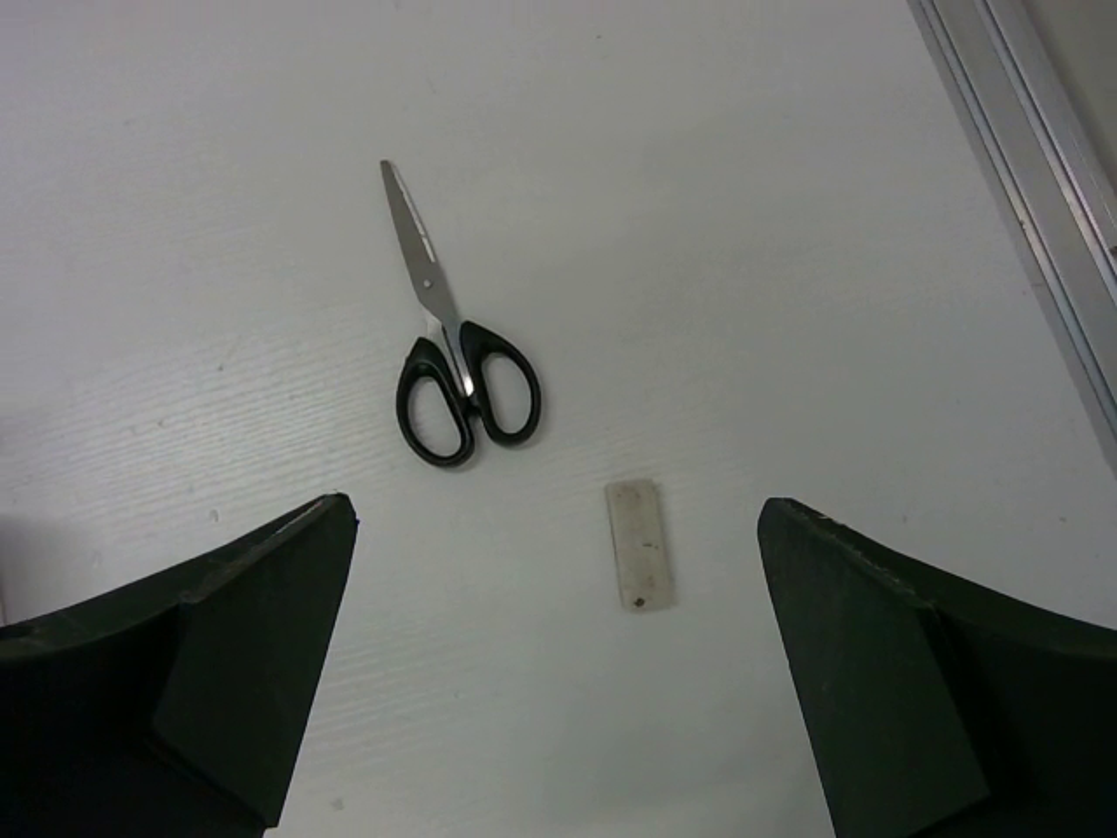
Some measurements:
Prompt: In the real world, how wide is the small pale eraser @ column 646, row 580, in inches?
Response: 0.8

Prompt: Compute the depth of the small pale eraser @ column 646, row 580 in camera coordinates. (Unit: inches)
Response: 11.3

